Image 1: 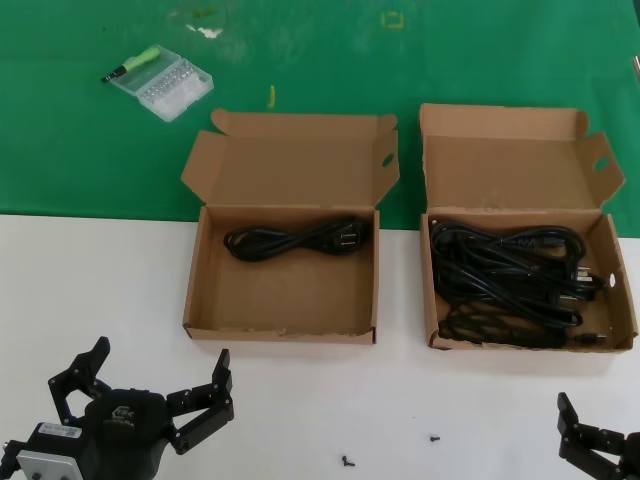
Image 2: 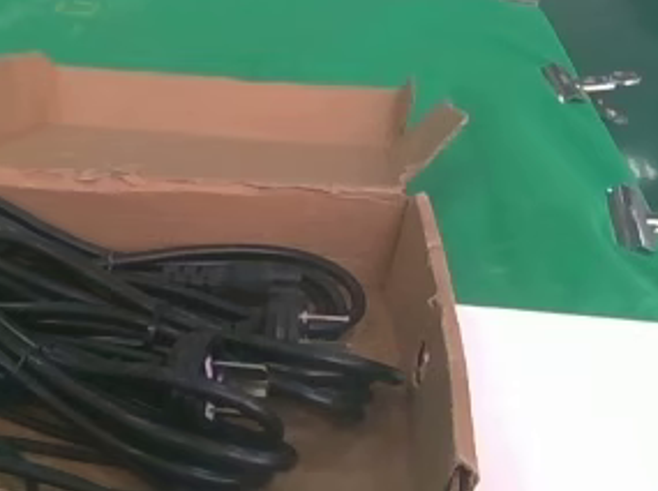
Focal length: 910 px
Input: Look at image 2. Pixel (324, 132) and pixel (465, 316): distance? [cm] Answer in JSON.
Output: {"answer_cm": 20.6}
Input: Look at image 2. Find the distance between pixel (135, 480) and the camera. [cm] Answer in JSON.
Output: {"answer_cm": 31.7}
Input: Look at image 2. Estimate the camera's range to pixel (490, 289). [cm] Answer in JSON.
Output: {"answer_cm": 46.4}
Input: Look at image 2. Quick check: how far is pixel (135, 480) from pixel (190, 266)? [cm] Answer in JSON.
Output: {"answer_cm": 12.2}
